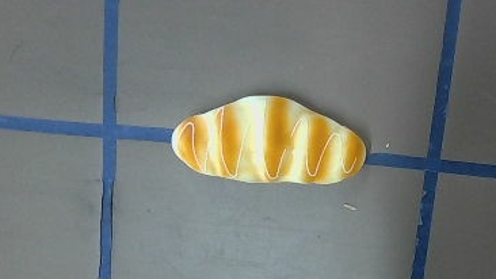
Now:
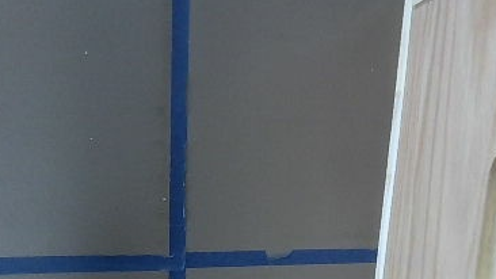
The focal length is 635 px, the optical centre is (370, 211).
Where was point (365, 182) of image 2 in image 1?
out of view
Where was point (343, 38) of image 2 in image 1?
out of view
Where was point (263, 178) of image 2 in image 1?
out of view
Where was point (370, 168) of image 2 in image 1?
out of view
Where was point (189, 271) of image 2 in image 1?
out of view
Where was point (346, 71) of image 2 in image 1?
out of view
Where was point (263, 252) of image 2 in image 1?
out of view
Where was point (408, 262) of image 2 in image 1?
out of view
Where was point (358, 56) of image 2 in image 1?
out of view
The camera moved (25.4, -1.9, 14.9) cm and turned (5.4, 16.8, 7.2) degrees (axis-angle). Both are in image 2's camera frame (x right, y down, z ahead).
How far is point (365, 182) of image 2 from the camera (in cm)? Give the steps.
In image 1: out of view, so can't triangulate
Depth by eye ≈ 41.8 cm
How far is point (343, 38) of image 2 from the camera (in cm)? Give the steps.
In image 1: out of view, so can't triangulate
Depth by eye ≈ 40.3 cm
